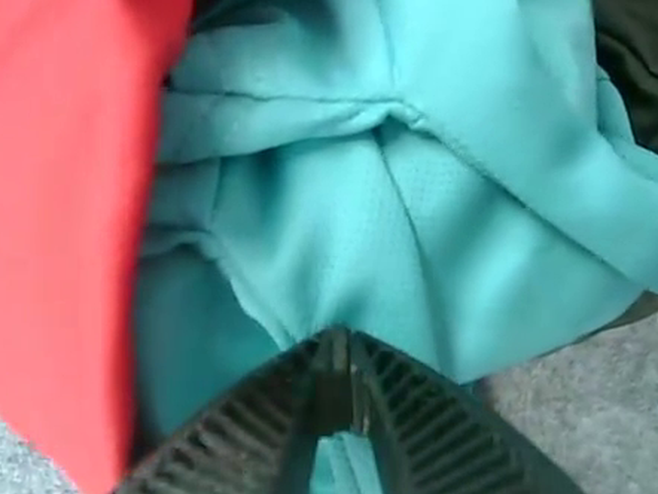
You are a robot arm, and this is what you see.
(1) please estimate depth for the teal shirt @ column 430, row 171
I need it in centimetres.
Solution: roughly 12.1 centimetres
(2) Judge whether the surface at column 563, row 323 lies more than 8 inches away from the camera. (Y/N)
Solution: N
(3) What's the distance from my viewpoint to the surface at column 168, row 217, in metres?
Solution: roughly 0.118 metres
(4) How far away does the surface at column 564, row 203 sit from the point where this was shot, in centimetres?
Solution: roughly 11.7 centimetres
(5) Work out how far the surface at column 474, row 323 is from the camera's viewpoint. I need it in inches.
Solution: roughly 5.1 inches
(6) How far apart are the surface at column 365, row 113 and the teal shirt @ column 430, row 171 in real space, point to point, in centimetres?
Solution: roughly 1.6 centimetres
